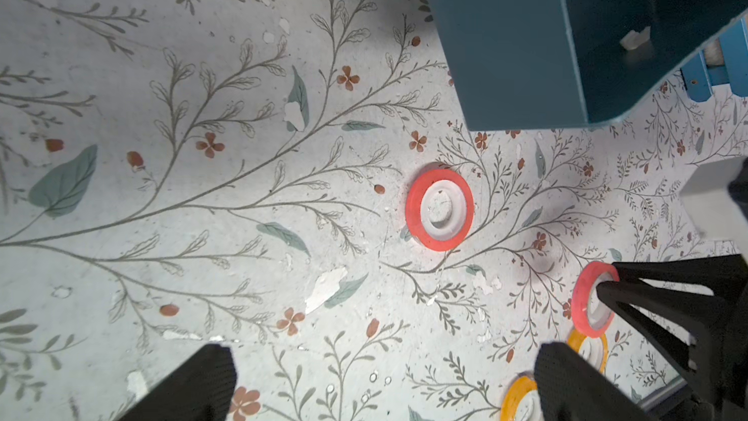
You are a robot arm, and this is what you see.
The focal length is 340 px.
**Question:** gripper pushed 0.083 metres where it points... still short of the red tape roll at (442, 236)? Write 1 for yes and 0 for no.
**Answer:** 1

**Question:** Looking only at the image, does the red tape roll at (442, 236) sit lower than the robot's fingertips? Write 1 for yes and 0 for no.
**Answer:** 0

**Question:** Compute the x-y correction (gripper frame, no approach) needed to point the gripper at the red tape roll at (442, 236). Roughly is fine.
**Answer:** Right by 0.03 metres; down by 0.06 metres

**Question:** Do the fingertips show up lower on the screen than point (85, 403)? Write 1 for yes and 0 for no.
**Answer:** 0

